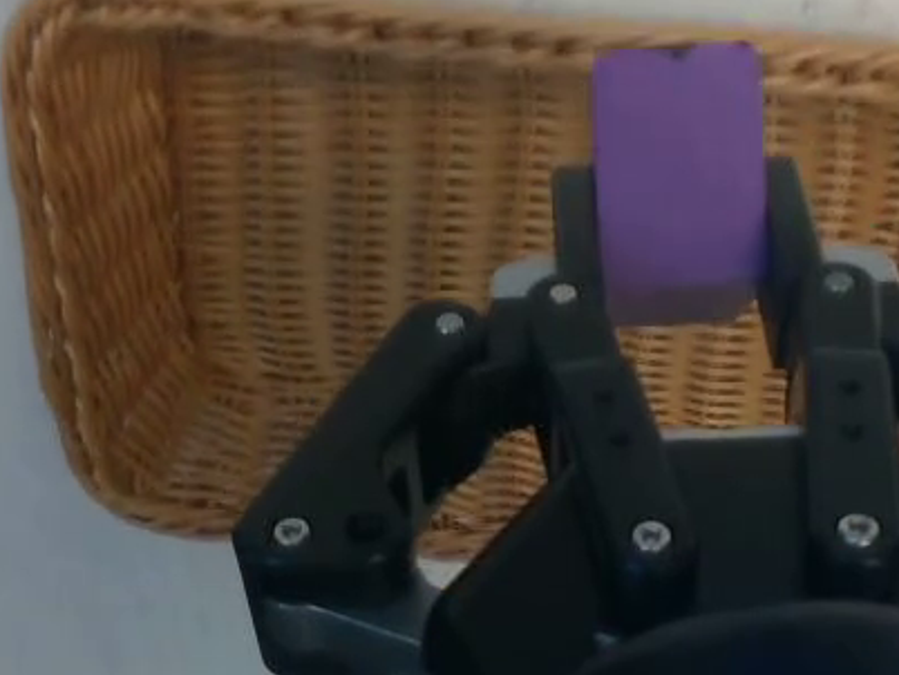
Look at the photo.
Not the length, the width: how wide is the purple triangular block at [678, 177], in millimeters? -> 25 mm, roughly.
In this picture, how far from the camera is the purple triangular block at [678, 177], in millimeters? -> The camera is 202 mm from the purple triangular block at [678, 177].
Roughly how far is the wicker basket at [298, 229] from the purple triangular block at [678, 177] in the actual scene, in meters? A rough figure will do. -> 0.26 m or so.
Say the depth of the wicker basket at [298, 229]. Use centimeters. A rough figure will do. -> About 44 cm.
